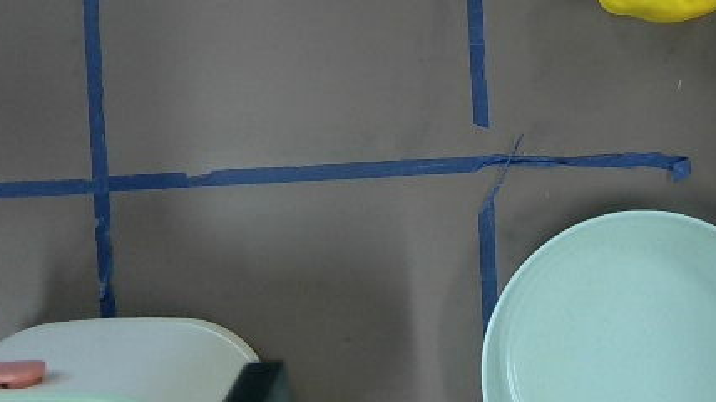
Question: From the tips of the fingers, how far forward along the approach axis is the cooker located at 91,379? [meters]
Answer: 0.195 m

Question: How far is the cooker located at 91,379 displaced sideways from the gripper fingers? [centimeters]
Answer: Left by 18.6 cm

